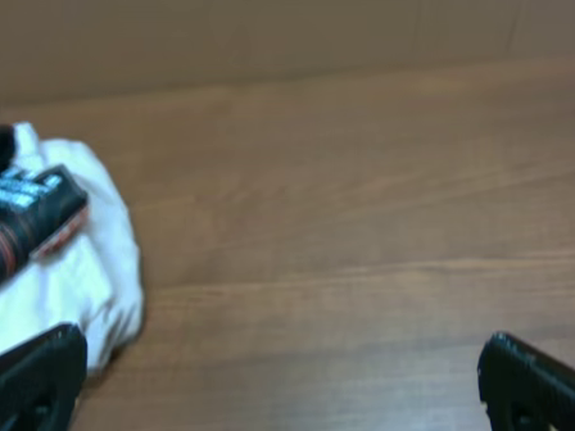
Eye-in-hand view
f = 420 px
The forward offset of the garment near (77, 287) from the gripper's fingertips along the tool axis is 17.7 cm.
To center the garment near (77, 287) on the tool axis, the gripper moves 15.4 cm left and 12.1 cm down.
